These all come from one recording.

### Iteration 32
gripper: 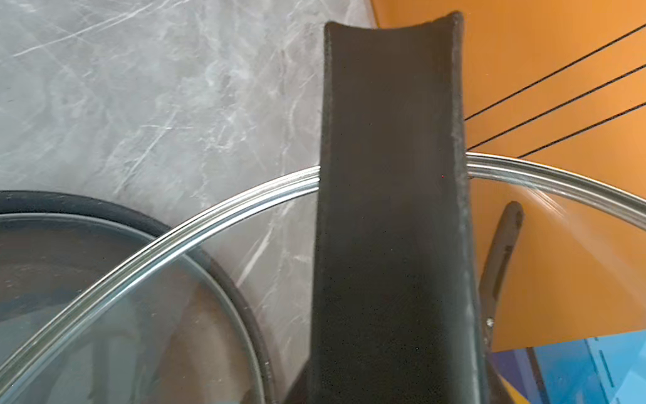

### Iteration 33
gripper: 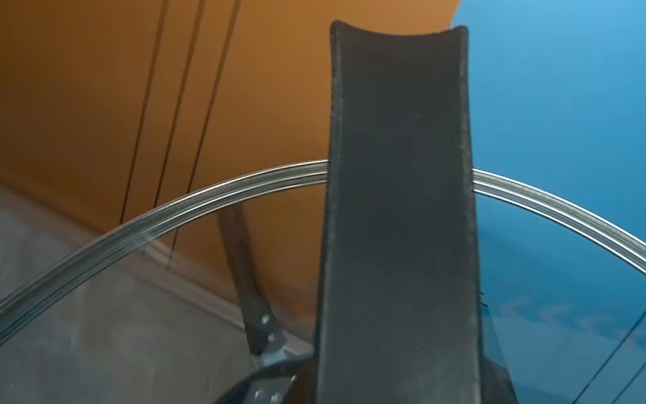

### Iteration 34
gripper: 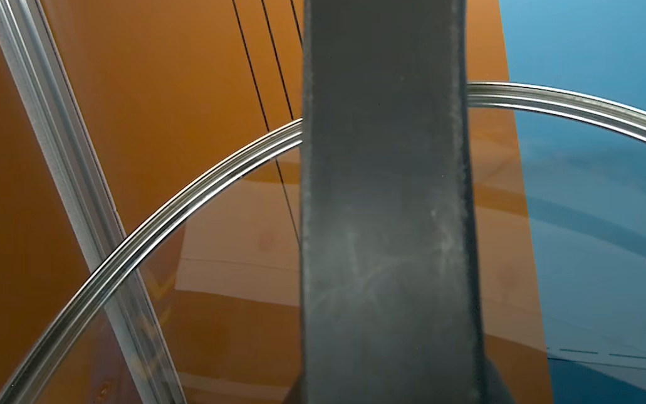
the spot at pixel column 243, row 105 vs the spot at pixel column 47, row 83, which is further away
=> The spot at pixel column 47, row 83
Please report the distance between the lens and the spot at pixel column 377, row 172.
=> ~7.6 cm
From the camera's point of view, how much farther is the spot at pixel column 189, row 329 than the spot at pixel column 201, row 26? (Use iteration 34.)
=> ~23.8 cm
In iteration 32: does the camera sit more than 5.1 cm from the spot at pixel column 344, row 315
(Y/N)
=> Y
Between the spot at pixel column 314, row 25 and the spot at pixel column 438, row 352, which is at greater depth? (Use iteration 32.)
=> The spot at pixel column 314, row 25
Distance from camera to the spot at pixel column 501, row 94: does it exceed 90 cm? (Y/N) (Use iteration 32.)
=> N
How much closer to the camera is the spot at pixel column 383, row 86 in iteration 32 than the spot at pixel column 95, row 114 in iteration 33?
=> 44.4 cm
